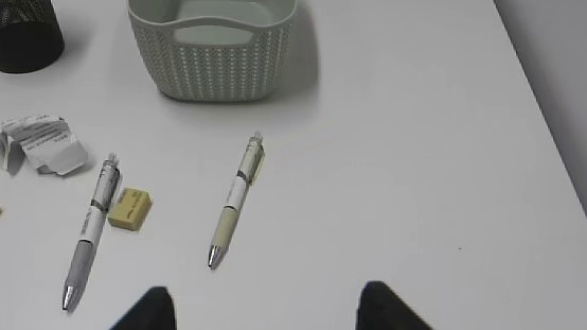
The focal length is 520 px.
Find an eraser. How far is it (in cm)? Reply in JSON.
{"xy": [127, 214], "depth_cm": 40.0}
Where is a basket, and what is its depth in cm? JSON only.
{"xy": [212, 39], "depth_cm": 46.1}
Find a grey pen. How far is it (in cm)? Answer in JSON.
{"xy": [108, 180], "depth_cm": 42.3}
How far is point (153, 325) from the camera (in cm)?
9.9
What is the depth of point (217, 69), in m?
0.454
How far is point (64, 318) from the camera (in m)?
0.359
